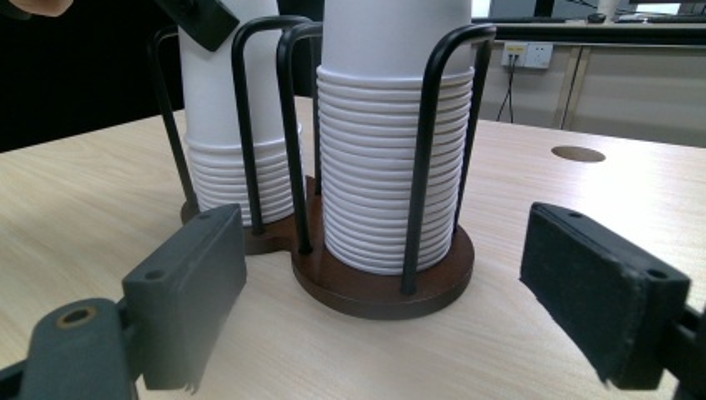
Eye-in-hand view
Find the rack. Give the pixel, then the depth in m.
(383, 289), 0.179 meters
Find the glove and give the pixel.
I can't spot any glove.
